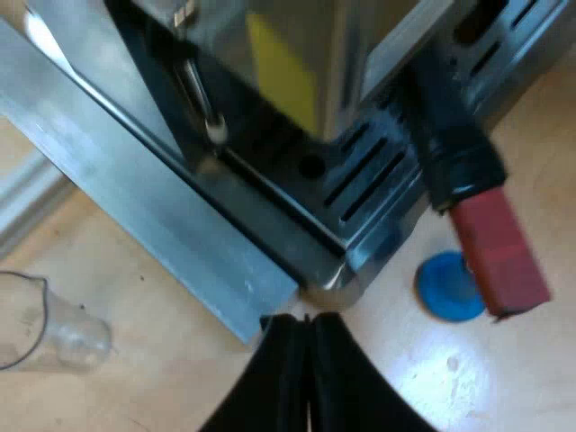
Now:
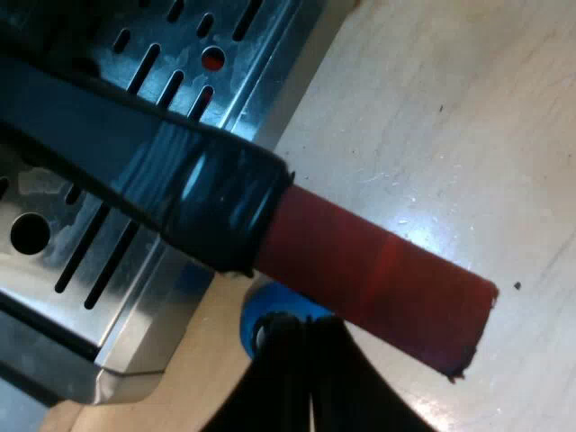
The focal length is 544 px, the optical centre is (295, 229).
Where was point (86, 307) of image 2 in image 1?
[343, 220]
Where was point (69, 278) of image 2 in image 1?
[334, 199]
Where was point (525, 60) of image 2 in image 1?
out of view
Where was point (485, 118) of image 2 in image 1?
out of view
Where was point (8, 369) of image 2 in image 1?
[278, 249]
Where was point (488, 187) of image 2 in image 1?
out of view
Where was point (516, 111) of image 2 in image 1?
out of view
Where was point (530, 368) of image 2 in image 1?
out of view
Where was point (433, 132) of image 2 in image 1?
out of view
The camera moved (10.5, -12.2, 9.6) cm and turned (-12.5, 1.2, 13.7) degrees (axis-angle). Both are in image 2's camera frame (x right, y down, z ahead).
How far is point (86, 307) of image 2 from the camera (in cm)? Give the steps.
Same point in image 1: (343, 220)
Lens distortion: small
Corrected for the turn = (343, 220) rotated by (12.5, -1.2, -13.7) degrees = (315, 90)
Parallax in x = 315 - 86 = 229 px
Pixels from centre = 315 - 295 = 20 px
Depth = (focal length · move right - pixels from centre · move ahead) / parallax = (544 · 10.5 - 20 · 9.6) / 229 = (5712 - 192) / 229 = 5520 / 229 = 24.1 cm
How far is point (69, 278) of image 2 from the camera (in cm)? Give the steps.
Same point in image 1: (334, 199)
Lens distortion: small
Corrected for the turn = (334, 199) rotated by (12.5, -1.2, -13.7) degrees = (301, 70)
Parallax in x = 301 - 69 = 232 px
Pixels from centre = 301 - 295 = 6 px
Depth = (focal length · move right - pixels from centre · move ahead) / parallax = (544 · 10.5 - 6 · 9.6) / 232 = (5712 - 57.6) / 232 = 5654.4 / 232 = 24.4 cm
